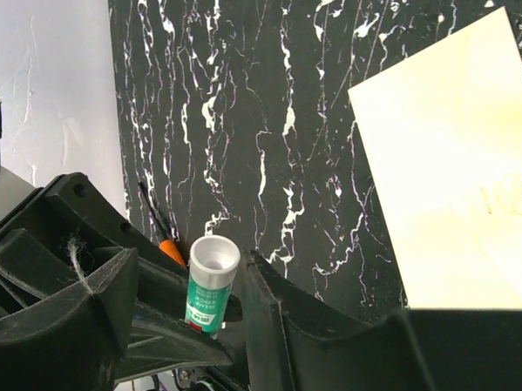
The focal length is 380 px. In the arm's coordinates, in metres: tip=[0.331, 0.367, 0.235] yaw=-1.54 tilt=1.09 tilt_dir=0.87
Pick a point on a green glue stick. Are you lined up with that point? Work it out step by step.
Green glue stick: at (215, 252)
Spot straight below the gripper: (215, 250)
Gap right in the picture ~ 0.003 m
Gap up in the picture ~ 0.001 m
Picture right, in the arm's axes = (cos(yaw), sin(yaw)) = (cos(-1.54), sin(-1.54)) = (0.031, -1.000)
Picture up, in the arm's axes = (-sin(yaw), cos(yaw)) = (1.000, 0.031)
Move = gap right * picture right + gap up * picture up = 0.003 * (0.031, -1.000) + 0.001 * (1.000, 0.031) = (0.001, -0.003) m
New position = tip + move = (0.331, 0.367) + (0.001, -0.003) = (0.332, 0.364) m
Distance to move = sqrt(0.001**2 + (-0.003)**2) = 0.003 m
Lined up (within 0.02 m)? 0.003 < 0.02, so yes
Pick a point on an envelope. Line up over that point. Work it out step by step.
Envelope: at (477, 213)
Spot straight below the gripper: (215, 250)
Gap right in the picture ~ 0.027 m
Gap up in the picture ~ -0.009 m, after correcting for the viewing angle (in raw pixels, the point is above the landing spot)
Picture right, in the arm's axes = (cos(yaw), sin(yaw)) = (cos(-1.54), sin(-1.54)) = (0.031, -1.000)
Picture up, in the arm's axes = (-sin(yaw), cos(yaw)) = (1.000, 0.031)
Move = gap right * picture right + gap up * picture up = 0.027 * (0.031, -1.000) + (-0.009) * (1.000, 0.031) = (-0.008, -0.027) m
New position = tip + move = (0.331, 0.367) + (-0.008, -0.027) = (0.323, 0.340) m
Distance to move = sqrt((-0.008)**2 + (-0.027)**2) = 0.028 m
Already lined up (within 0.02 m)? 0.028 >= 0.02, so no
